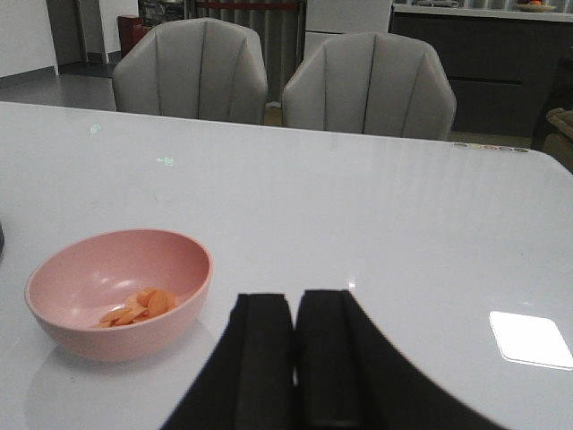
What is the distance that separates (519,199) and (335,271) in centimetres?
35.1

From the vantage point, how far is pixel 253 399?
8.0 centimetres

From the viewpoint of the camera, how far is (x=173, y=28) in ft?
4.529

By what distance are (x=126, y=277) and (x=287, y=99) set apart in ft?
3.055

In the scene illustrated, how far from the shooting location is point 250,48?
4.360ft

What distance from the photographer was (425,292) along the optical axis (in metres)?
0.430

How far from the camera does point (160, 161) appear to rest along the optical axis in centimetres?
70.8

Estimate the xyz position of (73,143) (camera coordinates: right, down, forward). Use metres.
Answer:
(-0.364, -0.105, 0.769)

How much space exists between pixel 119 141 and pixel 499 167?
65.7 centimetres

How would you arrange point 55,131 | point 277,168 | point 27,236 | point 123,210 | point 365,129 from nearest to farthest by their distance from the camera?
point 27,236 → point 123,210 → point 277,168 → point 55,131 → point 365,129

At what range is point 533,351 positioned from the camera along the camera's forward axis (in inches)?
14.39

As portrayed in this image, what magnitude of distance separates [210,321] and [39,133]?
614 mm

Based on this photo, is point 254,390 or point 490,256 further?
point 490,256

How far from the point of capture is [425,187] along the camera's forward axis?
66.2 cm

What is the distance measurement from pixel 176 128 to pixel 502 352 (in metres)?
0.699

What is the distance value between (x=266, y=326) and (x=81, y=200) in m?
0.541

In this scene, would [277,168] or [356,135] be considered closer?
[277,168]

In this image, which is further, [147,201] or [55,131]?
[55,131]

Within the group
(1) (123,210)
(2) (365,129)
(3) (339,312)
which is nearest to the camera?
(3) (339,312)

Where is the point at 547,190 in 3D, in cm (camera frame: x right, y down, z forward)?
(39.9, -2.2, 67.4)

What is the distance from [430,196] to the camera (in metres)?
0.633

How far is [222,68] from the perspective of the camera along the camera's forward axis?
1369 mm

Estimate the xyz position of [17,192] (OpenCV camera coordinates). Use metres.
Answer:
(-0.353, -0.017, 0.589)
